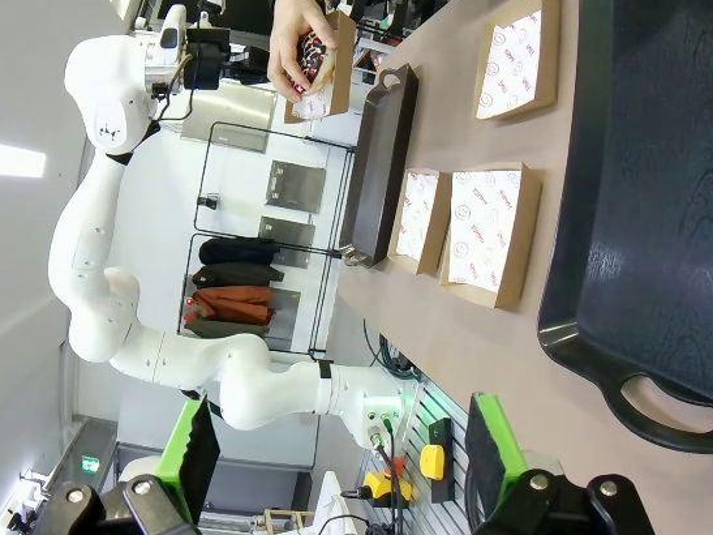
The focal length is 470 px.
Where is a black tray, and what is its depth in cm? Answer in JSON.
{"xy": [387, 175], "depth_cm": 81.4}
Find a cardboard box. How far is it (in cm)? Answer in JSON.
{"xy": [518, 249], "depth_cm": 43.9}
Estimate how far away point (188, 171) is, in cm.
425.2
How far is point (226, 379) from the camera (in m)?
0.90
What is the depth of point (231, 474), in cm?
422.5
